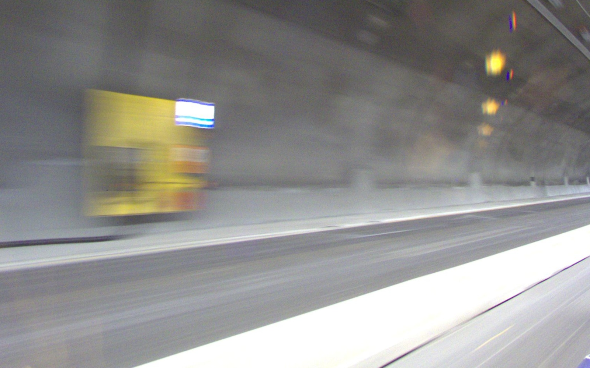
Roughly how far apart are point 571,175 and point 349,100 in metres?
32.0

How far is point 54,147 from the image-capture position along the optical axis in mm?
7829

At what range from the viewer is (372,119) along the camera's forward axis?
1389cm

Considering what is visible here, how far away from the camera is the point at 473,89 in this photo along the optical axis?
16518mm

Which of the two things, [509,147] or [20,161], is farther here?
[509,147]

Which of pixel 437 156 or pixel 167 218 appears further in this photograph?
pixel 437 156

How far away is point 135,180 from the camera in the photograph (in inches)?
315

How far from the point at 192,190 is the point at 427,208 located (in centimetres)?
1047

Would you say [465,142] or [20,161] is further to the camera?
[465,142]

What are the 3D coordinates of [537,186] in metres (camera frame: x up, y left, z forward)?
(-0.18, -18.08, 26.90)

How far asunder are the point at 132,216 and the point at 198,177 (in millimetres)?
1917

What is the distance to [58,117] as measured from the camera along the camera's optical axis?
7.82 metres

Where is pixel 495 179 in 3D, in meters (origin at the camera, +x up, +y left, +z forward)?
(0.27, -12.29, 22.10)

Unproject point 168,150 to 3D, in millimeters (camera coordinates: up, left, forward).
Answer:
(758, 2938, 8579)

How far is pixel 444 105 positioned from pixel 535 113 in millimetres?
9913

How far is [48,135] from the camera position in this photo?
7760 mm

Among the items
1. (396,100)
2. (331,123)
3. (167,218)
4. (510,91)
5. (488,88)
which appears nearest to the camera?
(167,218)

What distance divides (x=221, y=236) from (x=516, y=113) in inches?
766

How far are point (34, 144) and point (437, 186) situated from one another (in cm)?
1577

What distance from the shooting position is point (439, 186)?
57.9 feet

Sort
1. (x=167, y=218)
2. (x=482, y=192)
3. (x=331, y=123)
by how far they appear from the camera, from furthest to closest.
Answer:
(x=482, y=192) → (x=331, y=123) → (x=167, y=218)

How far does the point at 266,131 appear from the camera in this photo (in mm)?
11087

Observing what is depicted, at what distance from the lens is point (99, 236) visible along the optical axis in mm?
7624
